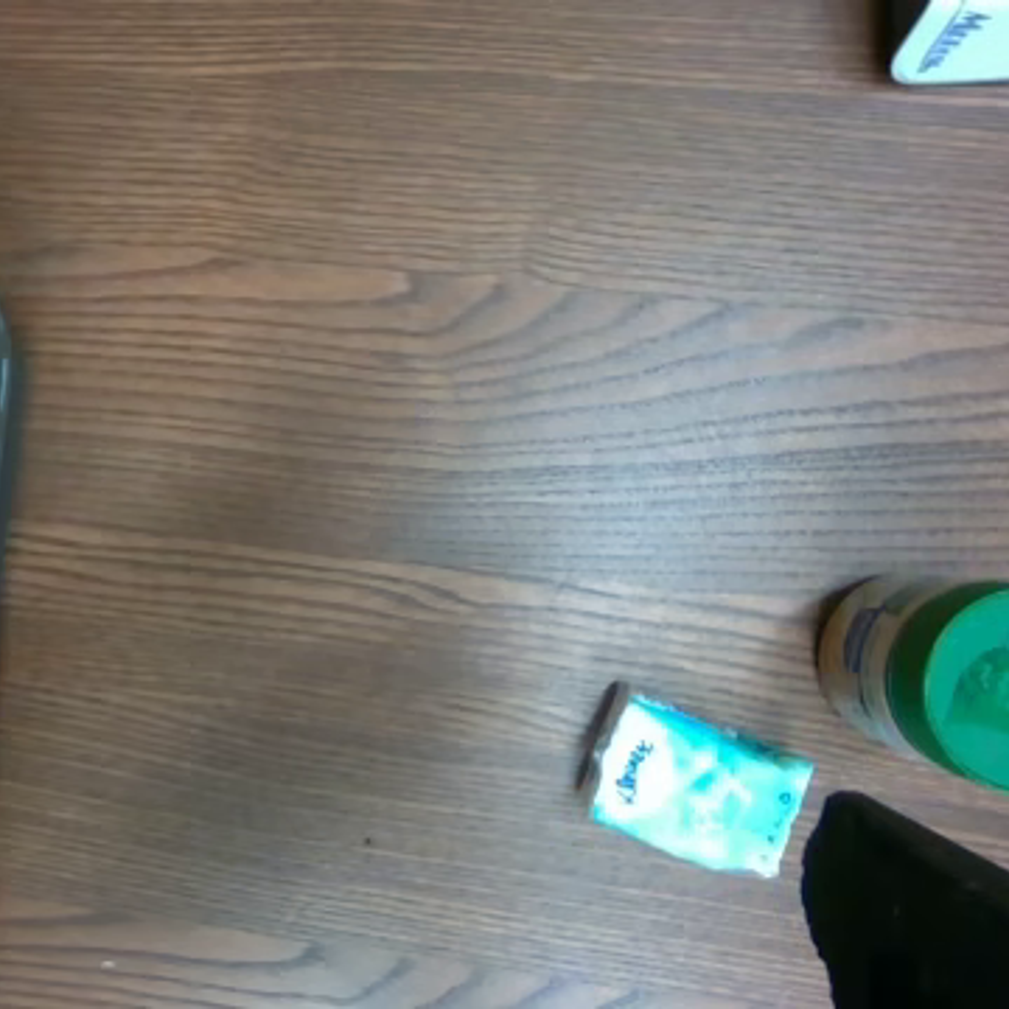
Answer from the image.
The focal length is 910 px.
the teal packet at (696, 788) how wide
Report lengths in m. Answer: Around 0.050 m across.
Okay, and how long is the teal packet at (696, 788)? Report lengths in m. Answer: Roughly 0.077 m at its longest.
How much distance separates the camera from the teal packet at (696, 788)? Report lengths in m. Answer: The camera is 0.343 m from the teal packet at (696, 788).
